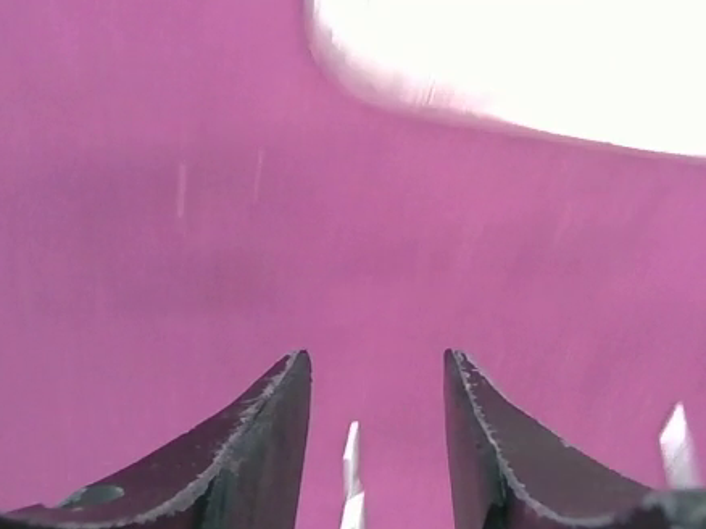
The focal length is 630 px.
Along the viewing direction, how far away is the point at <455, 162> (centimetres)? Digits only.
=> 22.8
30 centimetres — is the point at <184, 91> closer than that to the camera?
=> Yes.
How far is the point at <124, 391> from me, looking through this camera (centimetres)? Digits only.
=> 24.9
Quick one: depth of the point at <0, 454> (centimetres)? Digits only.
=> 25.6
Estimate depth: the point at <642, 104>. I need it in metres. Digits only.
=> 0.222
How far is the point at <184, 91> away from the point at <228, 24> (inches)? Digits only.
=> 1.1
